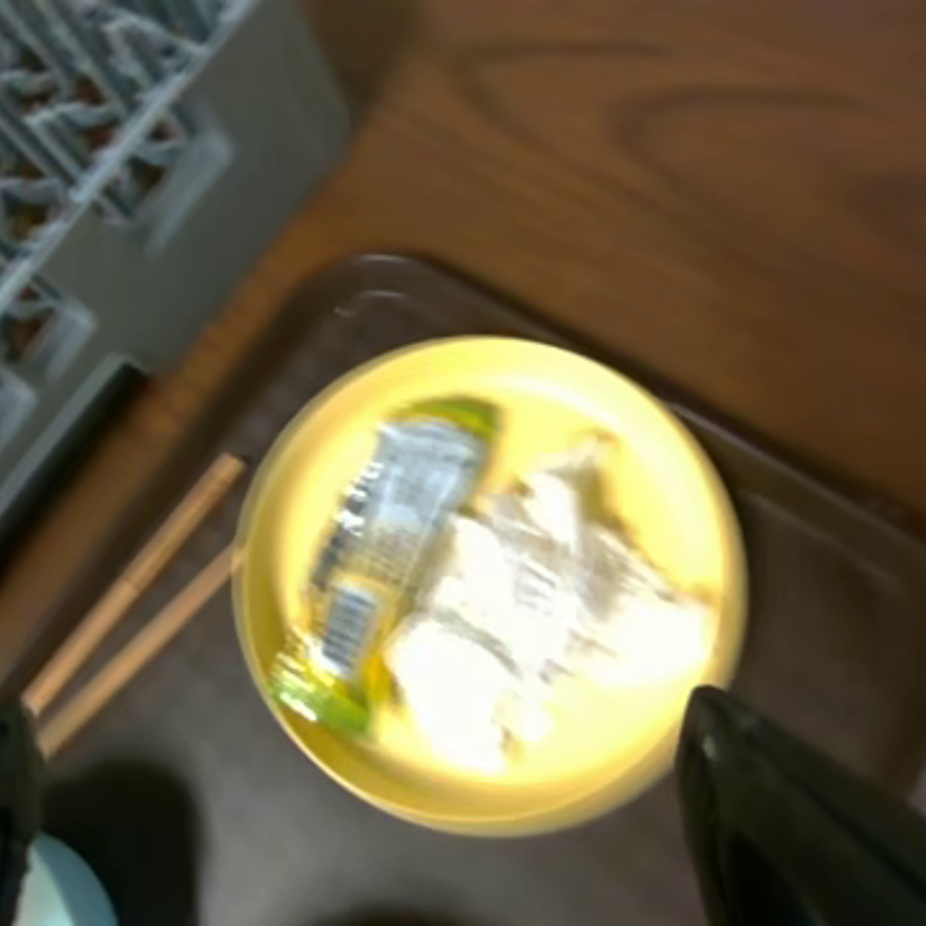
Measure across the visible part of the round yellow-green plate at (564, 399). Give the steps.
Actual size: about 18.2 cm
Opposite edges: (348, 785), (626, 379)
Size in the image = sqrt((626 - 348)^2 + (785 - 379)^2) = 492 px
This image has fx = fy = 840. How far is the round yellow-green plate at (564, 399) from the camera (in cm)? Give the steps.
Distance from the camera = focal length * actual size / size in the image = 840 * 18.2 / 492 = 31.1 cm
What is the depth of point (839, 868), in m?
0.063
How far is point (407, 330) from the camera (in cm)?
37.3
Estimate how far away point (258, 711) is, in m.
0.339
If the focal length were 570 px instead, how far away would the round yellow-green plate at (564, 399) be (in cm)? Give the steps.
Distance from the camera = focal length * actual size / size in the image = 570 * 18.2 / 492 = 21.1 cm
